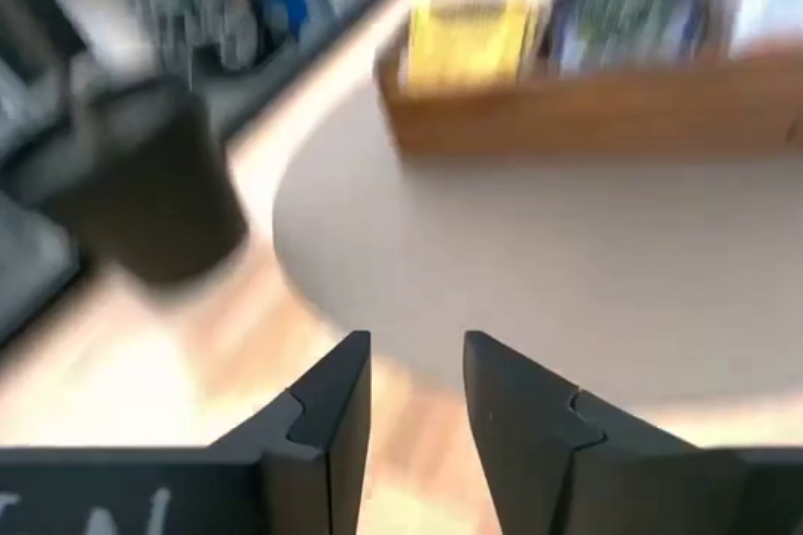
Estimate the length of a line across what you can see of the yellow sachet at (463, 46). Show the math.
Real size ≈ 6.3 cm
Edges: (409, 46), (522, 46)
Size in the image = 522 - 409 = 113 px
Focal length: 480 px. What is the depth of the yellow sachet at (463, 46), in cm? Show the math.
Distance = focal length * real size / size in the image = 480 * 6.3 / 113 = 26.8 cm
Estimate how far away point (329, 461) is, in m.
0.061
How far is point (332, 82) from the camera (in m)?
0.439
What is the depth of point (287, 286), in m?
0.262
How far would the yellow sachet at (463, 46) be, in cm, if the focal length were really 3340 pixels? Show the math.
Distance = focal length * real size / size in the image = 3340 * 6.3 / 113 = 186.2 cm
